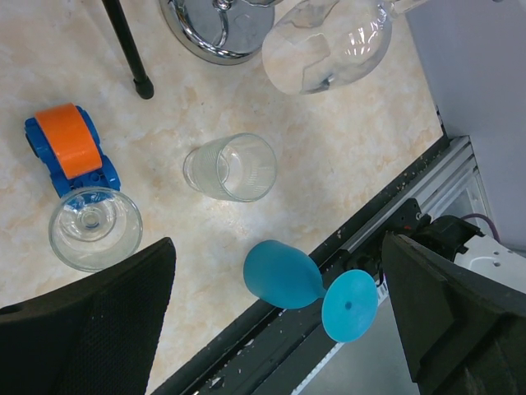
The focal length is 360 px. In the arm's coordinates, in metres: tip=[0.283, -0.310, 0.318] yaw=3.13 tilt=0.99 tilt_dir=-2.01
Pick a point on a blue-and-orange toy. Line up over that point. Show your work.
Blue-and-orange toy: at (61, 131)
Going straight down, the gripper lands at: (141, 213)
Gap right in the image ≈ -0.079 m
Gap up in the image ≈ 0.074 m
Image right, in the arm's axes = (cos(yaw), sin(yaw)) = (cos(3.13), sin(3.13)) = (-1.000, 0.012)
Image up, in the arm's axes = (-sin(yaw), cos(yaw)) = (-0.012, -1.000)
Move = gap right × image right + gap up × image up = -0.079 × (-1.000, 0.012) + 0.074 × (-0.012, -1.000) = (0.078, -0.075) m
New position = tip + move = (0.283, -0.310) + (0.078, -0.075) = (0.361, -0.385) m
Distance to move = √(0.078² + (-0.075)²) = 0.108 m
Lined up before the move (within 0.02 m)? 0.108 ≥ 0.02, so no
